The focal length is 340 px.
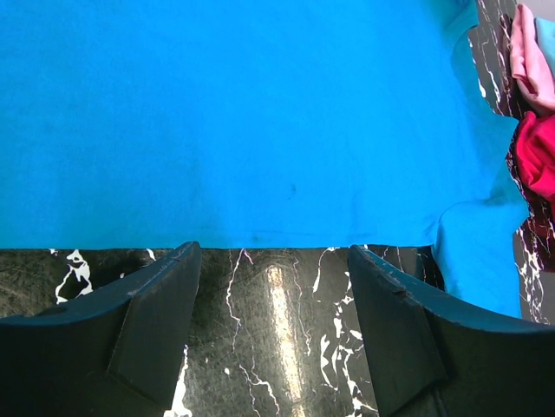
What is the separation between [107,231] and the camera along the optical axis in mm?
188

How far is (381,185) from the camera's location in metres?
0.317

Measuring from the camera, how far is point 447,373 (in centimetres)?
6.6

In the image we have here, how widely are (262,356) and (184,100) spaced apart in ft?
0.589

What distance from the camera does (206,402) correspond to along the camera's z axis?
0.644ft

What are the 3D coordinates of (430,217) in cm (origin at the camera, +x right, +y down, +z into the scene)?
(15.5, 0.6, 34.5)

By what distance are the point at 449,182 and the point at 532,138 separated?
0.218 meters

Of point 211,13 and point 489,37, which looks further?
point 489,37

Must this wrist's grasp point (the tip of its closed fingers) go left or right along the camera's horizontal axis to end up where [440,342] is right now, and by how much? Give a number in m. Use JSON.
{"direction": "right", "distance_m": 0.035}

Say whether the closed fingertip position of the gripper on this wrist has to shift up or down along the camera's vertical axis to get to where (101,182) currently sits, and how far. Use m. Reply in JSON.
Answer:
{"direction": "up", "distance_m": 0.036}

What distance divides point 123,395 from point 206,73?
8.72 inches

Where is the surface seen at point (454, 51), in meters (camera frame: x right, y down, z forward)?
(0.237, -0.216, 0.451)

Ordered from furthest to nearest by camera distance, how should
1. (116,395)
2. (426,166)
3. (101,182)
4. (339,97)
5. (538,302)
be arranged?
1. (538,302)
2. (426,166)
3. (339,97)
4. (101,182)
5. (116,395)

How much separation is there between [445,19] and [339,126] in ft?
0.983

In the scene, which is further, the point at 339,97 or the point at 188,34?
the point at 339,97

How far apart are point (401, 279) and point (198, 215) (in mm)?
146

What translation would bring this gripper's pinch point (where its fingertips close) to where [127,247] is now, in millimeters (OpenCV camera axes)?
(-84, 1, 42)

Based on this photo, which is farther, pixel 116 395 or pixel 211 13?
pixel 211 13

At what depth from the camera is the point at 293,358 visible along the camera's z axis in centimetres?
23.2

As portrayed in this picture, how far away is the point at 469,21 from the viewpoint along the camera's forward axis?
1.511ft

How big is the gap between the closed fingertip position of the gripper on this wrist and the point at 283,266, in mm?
98

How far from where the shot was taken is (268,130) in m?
0.262

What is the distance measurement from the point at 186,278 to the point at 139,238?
0.084 metres

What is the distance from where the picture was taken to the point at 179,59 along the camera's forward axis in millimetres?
236

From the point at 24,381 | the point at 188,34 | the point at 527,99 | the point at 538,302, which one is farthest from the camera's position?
the point at 527,99

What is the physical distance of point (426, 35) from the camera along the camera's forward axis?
0.433 meters

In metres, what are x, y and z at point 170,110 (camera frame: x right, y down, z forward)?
(-0.072, -0.067, 0.223)
